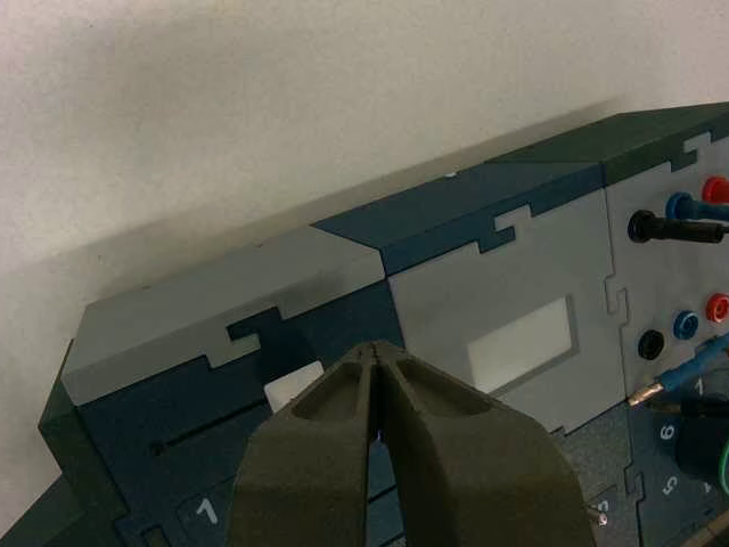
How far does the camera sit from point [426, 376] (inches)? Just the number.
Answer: 4.3
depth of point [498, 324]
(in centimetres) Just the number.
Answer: 18.8
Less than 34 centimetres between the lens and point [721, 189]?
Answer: Yes
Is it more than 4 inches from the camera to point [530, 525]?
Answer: No
